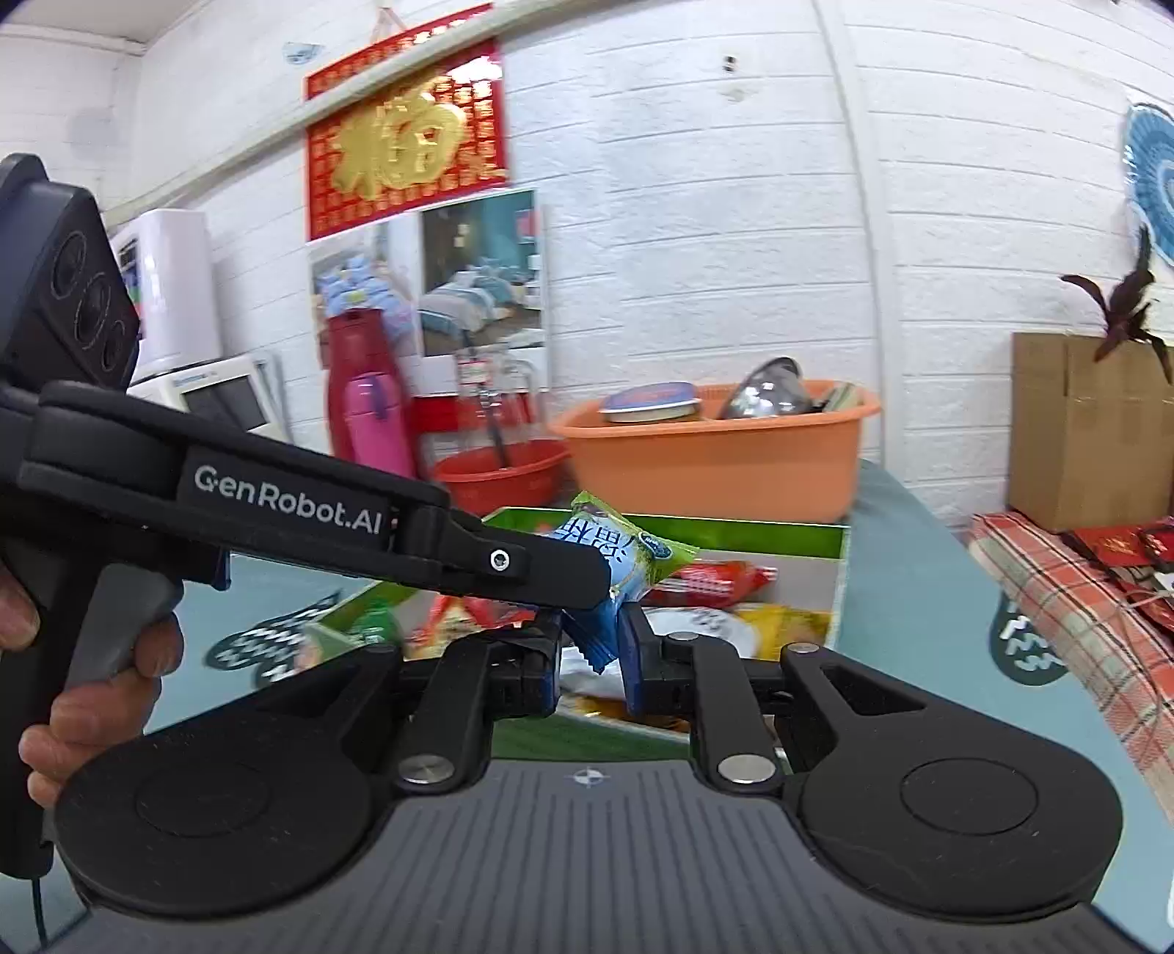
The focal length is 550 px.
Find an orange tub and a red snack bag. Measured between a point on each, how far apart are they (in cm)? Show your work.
Orange tub: pixel (768, 468), depth ~ 45.6 cm
Red snack bag: pixel (723, 584), depth ~ 27.3 cm
Offset across the image ~ 10.5 cm
Depth offset = 45.6 - 27.3 = 18.3 cm
Distance = sqrt(offset across the image**2 + depth offset**2) = sqrt(10.5**2 + 18.3**2) = 21.1 cm
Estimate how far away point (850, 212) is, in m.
0.591
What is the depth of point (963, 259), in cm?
56.7
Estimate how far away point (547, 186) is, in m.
0.666
